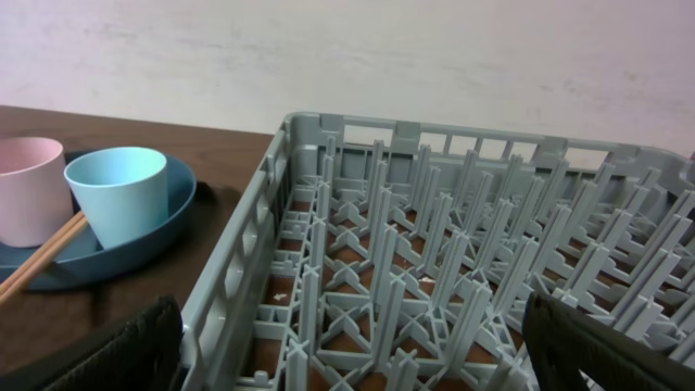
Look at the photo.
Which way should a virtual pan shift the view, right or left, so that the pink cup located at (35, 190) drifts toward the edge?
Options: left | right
right
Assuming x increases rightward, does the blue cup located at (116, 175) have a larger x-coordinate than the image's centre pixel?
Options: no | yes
no
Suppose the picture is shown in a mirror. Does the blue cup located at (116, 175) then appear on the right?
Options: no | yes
yes
